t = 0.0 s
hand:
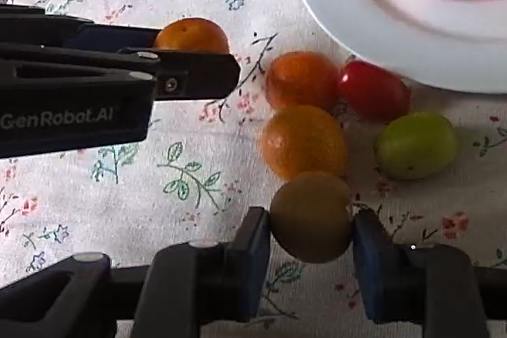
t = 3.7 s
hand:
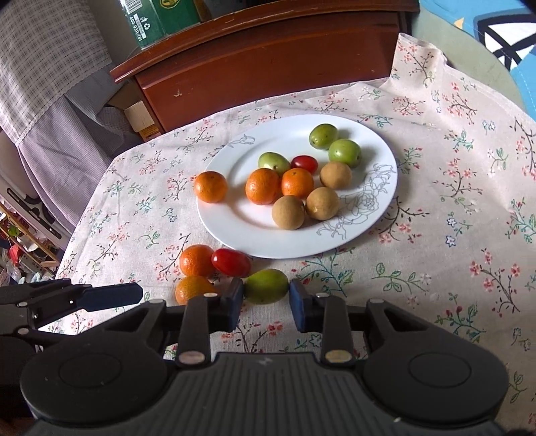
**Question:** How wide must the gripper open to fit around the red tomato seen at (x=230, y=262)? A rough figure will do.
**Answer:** Around 2 cm.

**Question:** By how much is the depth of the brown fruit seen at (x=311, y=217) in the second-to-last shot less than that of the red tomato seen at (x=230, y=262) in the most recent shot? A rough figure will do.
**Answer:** 5 cm.

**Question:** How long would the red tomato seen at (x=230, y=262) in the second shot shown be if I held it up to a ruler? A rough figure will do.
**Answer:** Around 3 cm.

